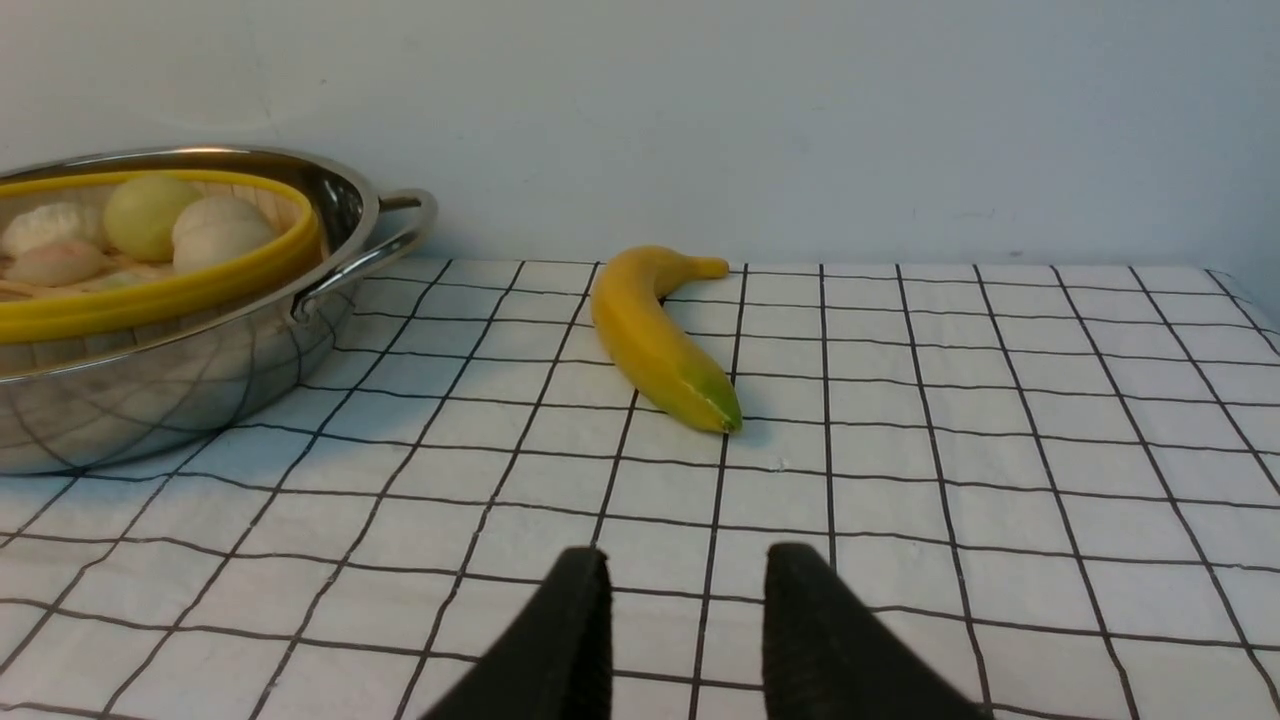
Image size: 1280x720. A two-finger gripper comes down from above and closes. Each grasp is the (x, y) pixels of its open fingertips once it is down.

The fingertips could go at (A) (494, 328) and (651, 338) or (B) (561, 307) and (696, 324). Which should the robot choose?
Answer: B

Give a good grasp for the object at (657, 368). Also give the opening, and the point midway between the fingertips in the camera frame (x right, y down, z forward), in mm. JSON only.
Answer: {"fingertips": [[557, 338], [699, 339]], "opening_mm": 79, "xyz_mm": [-17, -21, 500]}

